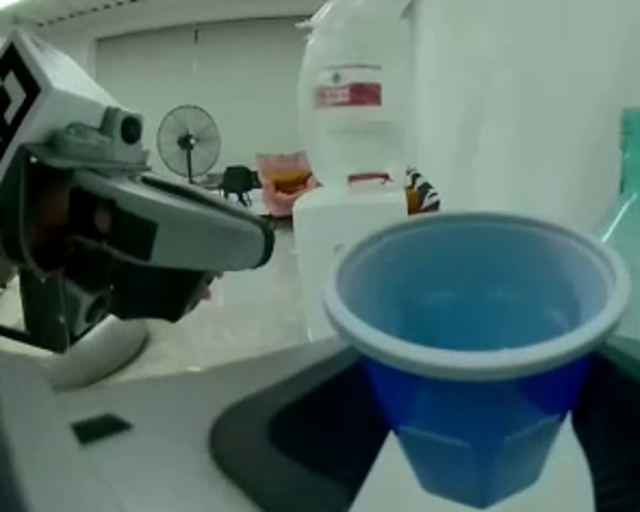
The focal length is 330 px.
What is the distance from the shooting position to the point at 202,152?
12.904 feet

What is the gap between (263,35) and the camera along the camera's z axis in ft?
12.371

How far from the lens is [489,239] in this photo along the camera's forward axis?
0.101 metres

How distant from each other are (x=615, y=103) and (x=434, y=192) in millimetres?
1687

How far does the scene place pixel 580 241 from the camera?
77 mm

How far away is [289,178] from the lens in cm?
377.1

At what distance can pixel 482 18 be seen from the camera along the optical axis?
742mm

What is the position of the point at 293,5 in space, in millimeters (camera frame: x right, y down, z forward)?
(-577, -2914, 3475)

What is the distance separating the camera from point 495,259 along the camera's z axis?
0.335 feet

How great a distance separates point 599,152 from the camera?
0.323 m

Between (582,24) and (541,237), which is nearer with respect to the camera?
(541,237)

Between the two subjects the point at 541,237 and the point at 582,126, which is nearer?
the point at 541,237

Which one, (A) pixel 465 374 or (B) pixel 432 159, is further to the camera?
(B) pixel 432 159

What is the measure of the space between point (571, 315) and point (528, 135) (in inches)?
25.25

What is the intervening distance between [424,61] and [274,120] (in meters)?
2.433

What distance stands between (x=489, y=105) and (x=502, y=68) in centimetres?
15.1

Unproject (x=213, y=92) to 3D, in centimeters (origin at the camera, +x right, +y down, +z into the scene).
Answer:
(-147.6, -194.9, 412.5)

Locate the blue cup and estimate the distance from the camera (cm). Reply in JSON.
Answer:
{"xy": [476, 317], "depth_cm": 11.4}
